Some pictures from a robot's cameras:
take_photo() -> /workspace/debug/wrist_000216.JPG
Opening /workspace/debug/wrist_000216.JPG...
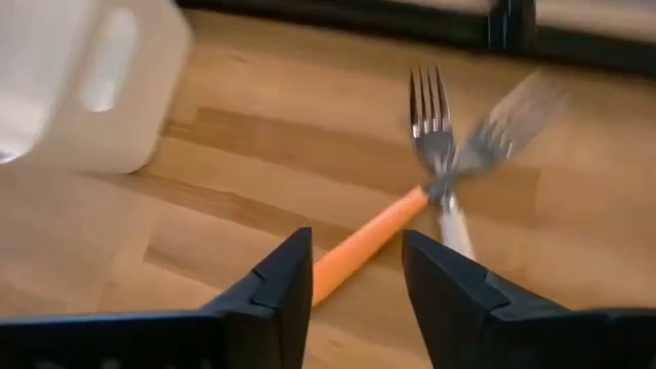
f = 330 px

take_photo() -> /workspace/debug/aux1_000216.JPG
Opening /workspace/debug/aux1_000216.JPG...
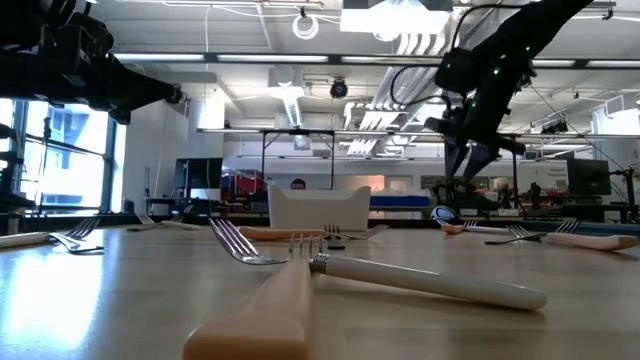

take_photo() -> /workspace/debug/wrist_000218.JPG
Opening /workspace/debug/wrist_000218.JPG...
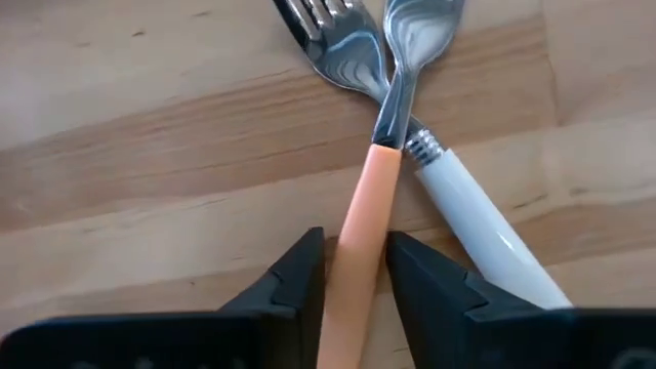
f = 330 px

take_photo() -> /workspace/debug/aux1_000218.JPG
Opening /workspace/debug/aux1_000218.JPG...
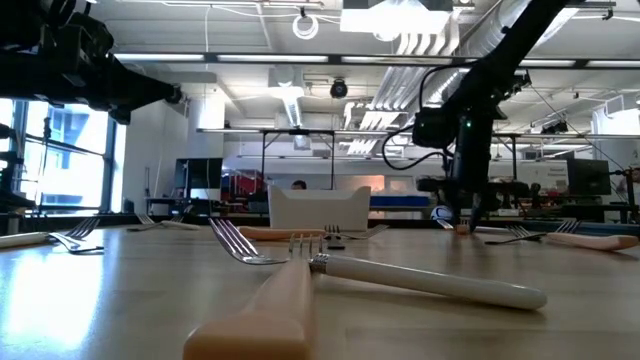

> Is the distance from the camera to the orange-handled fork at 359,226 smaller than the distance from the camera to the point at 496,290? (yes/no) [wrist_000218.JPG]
no
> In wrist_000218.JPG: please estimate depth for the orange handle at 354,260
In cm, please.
Close to 10.4 centimeters.
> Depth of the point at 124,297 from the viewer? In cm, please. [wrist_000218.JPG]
Looks like 11.7 centimeters.
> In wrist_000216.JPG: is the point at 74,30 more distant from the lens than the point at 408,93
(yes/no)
no
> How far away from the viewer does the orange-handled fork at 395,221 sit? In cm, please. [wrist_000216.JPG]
Approximately 19.7 centimeters.
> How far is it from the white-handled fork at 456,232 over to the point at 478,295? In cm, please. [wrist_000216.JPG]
They're about 13.8 centimeters apart.
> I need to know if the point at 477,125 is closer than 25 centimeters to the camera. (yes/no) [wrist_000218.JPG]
yes
